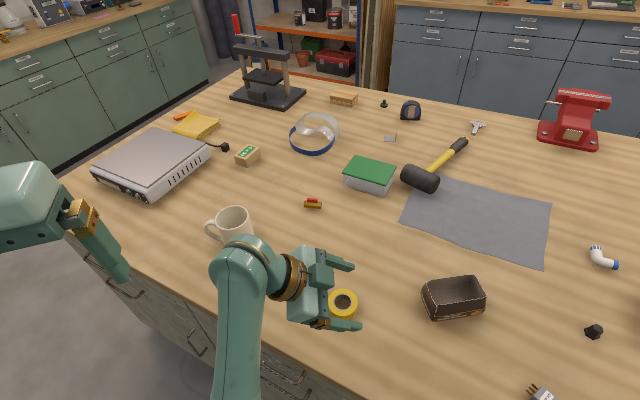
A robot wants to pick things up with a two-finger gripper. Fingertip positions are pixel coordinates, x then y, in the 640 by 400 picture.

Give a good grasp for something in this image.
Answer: [[574, 329], [611, 341]]

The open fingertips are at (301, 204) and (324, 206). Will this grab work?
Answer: Yes

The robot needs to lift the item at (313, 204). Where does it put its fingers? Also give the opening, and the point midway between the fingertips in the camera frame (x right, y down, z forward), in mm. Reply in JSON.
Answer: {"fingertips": [[298, 204], [327, 206]], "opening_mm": 83, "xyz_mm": [-19, 15, 907]}

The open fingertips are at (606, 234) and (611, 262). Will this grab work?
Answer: No

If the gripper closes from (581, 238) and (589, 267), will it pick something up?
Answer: No

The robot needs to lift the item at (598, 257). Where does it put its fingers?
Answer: [[583, 255], [622, 266]]

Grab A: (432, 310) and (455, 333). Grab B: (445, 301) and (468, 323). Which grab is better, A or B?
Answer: B

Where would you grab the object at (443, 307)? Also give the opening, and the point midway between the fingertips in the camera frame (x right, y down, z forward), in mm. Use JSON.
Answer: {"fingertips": [[447, 298], [478, 323]], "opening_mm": 69, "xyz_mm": [283, 220, 651]}

